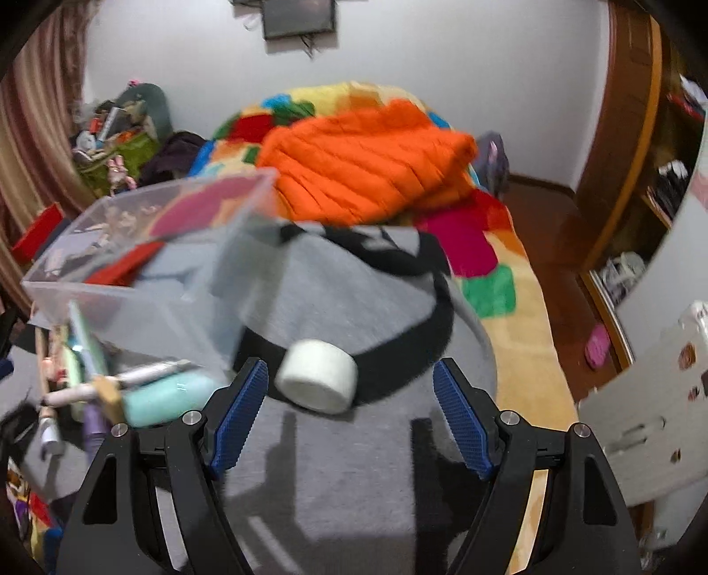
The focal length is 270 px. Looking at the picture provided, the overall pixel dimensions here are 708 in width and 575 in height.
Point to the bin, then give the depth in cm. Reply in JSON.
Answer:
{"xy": [146, 265], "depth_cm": 24.1}

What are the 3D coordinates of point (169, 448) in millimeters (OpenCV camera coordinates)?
(-48, 42, 53)

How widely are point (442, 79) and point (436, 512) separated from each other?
1.836 metres

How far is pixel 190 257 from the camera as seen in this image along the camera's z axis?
25.0 centimetres

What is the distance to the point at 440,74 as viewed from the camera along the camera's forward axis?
3.811ft

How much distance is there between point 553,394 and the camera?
0.267m

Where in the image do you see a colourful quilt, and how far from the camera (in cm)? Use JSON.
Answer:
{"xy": [482, 247], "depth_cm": 44.6}

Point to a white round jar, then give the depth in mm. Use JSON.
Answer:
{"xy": [317, 383], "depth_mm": 124}

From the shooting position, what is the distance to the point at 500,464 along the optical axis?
5.4 centimetres

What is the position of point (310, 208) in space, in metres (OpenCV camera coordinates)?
(-0.057, -0.131, 0.402)

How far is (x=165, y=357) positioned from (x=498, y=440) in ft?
0.658

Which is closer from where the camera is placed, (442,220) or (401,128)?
(442,220)

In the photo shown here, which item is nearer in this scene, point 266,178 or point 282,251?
point 266,178

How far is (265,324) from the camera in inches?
7.55

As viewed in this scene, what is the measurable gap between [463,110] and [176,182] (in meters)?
1.763

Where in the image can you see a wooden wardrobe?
(629, 132)

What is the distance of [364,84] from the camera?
0.694 metres

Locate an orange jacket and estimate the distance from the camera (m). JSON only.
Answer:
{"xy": [367, 168], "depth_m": 0.434}

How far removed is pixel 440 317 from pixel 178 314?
169mm

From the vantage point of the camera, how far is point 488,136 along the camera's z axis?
4.210 feet

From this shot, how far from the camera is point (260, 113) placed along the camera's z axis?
69.2 centimetres

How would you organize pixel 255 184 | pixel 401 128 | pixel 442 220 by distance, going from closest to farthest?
1. pixel 255 184
2. pixel 442 220
3. pixel 401 128
